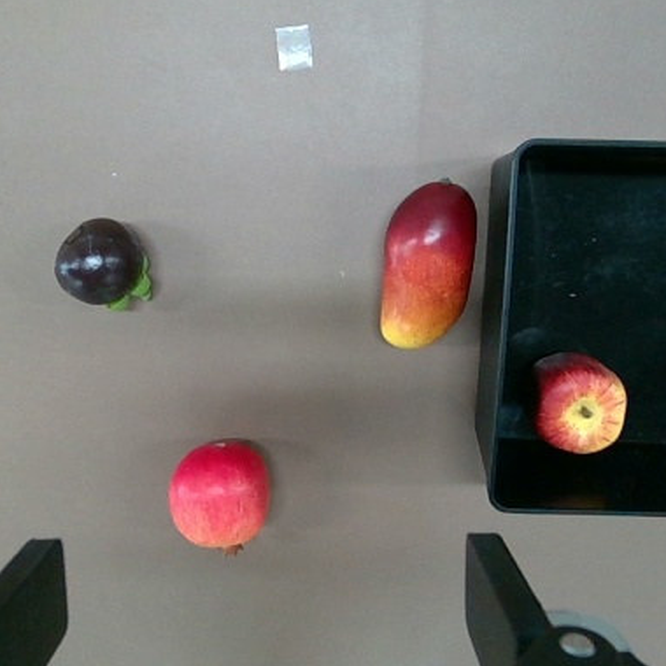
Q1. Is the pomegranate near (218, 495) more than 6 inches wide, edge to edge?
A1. no

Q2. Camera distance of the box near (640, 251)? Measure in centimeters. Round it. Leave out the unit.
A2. 50

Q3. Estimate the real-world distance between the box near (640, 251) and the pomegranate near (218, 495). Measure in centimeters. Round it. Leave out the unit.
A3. 36

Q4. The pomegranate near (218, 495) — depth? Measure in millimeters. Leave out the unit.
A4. 487

